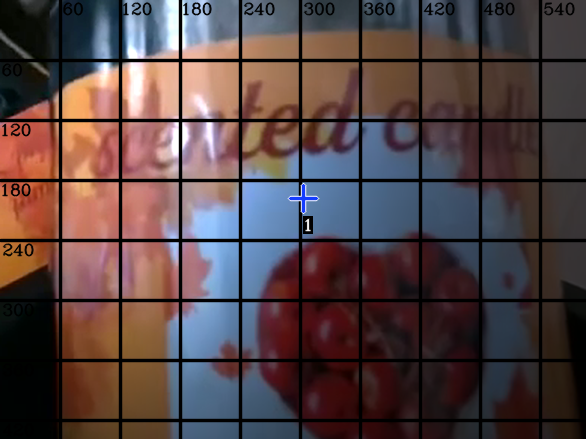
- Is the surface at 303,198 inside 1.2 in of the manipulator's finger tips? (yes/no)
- No
